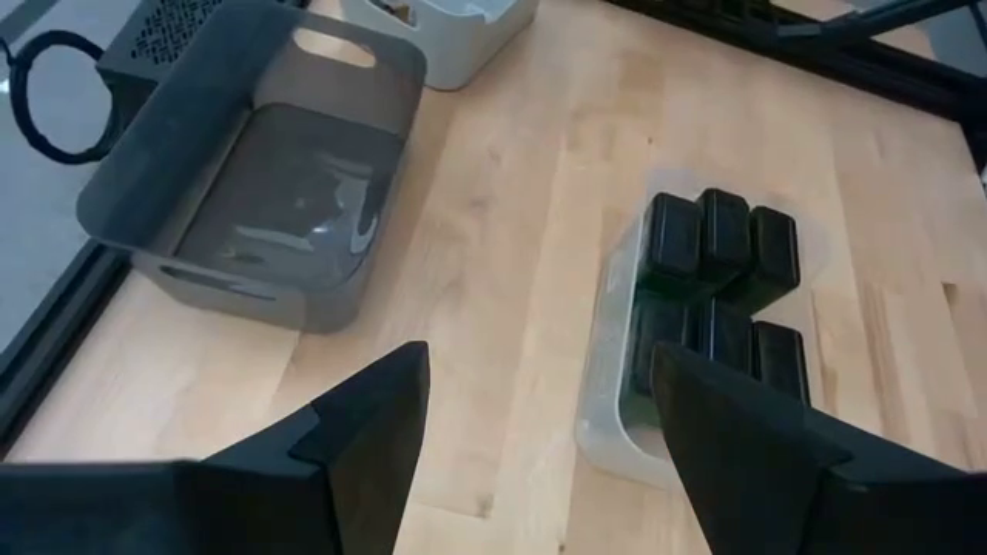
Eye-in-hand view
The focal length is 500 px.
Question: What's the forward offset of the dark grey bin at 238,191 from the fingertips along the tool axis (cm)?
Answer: That'd be 25 cm.

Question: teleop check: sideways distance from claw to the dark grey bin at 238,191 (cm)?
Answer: Roughly 19 cm left for the dark grey bin at 238,191.

